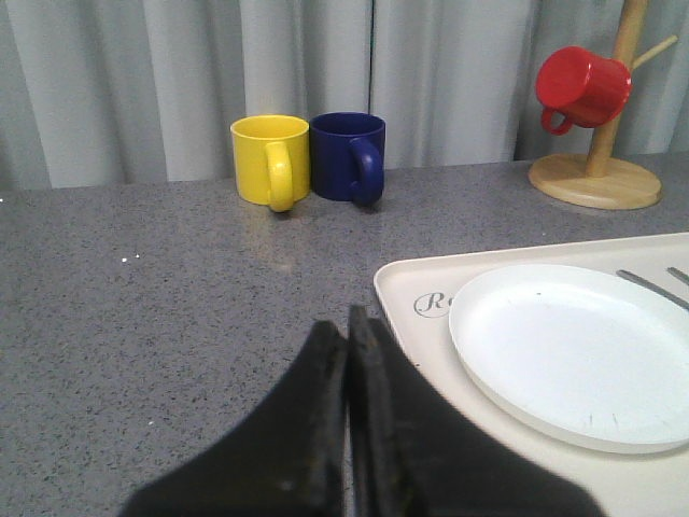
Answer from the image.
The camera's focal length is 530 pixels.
[request] What's the minimum gripper opening that fits around the yellow mug at (269,142)? No need to be exact.
[reply] 8 cm
[request] Guess how far the yellow mug at (269,142) is from the lens. No need to be exact.
[reply] Close to 56 cm.
[request] Please report the distance between the lens and the blue mug at (348,140). No need to be exact.
[reply] It's 57 cm away.
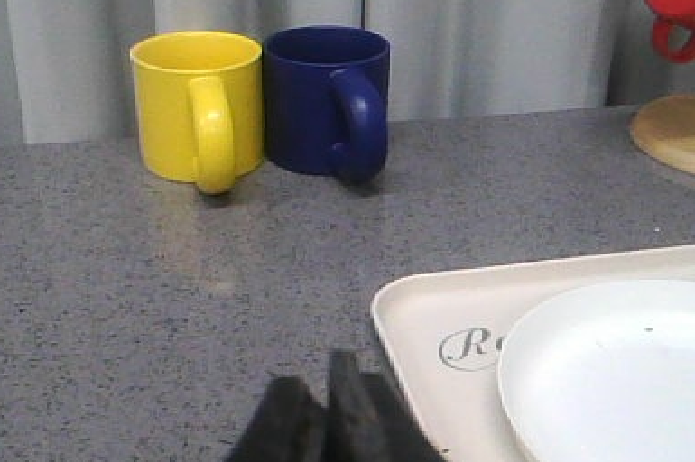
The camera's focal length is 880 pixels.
[request] Guess how far the yellow mug at (195,78) is from the lens. No need to be exact.
[reply] Close to 56 cm.
[request] Please report the distance between the lens and the blue mug at (324,73). No need to be exact.
[reply] It's 57 cm away.
